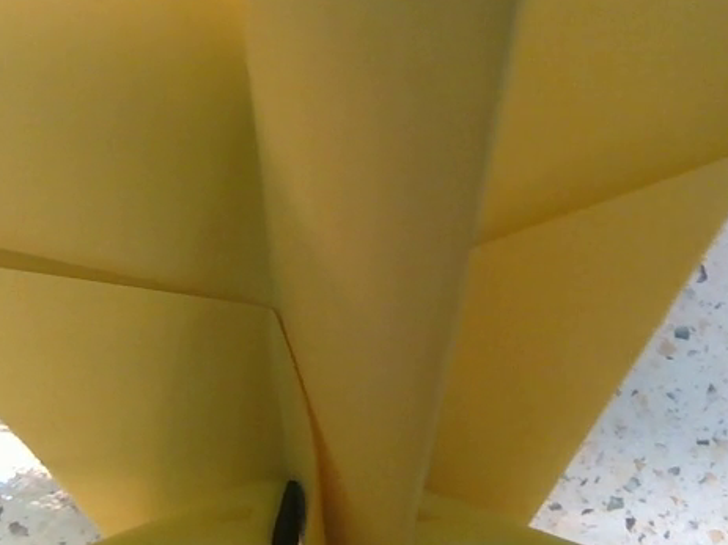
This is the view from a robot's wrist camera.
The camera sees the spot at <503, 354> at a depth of 3.6 in.
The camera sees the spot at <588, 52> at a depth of 3.5 in.
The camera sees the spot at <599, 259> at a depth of 3.6 in.
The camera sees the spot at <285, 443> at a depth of 3.5 in.
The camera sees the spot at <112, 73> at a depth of 2.9 in.
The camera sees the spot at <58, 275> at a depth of 3.0 in.
